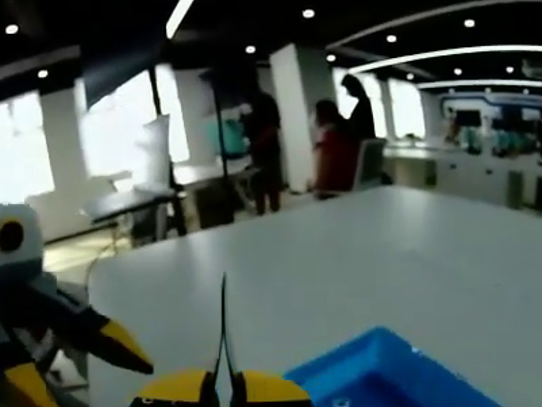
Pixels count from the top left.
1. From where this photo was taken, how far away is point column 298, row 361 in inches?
11.2
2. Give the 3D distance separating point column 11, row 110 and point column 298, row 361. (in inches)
191.5
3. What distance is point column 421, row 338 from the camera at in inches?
11.5
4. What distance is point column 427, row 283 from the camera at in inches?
16.2
